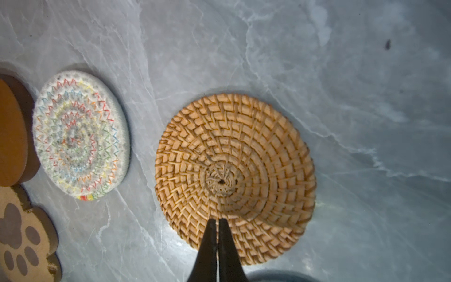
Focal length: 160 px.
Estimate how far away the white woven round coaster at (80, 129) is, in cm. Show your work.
Real span ≈ 10.3 cm
Edges: (56, 75), (104, 193)
Apparent span = √((104 - 56)² + (193 - 75)²) = 127 px
Distance from the camera = focal length · real span / apparent span = 160 · 10.3 / 127 = 13.0 cm
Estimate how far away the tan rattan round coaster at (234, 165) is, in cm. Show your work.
Real span ≈ 10.6 cm
Edges: (157, 150), (314, 203)
Apparent span = √((314 - 157)² + (203 - 150)²) = 166 px
Distance from the camera = focal length · real span / apparent span = 160 · 10.6 / 166 = 10.2 cm
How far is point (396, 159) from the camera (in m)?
0.082
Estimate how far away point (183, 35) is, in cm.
10.6
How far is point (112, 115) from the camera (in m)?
0.122
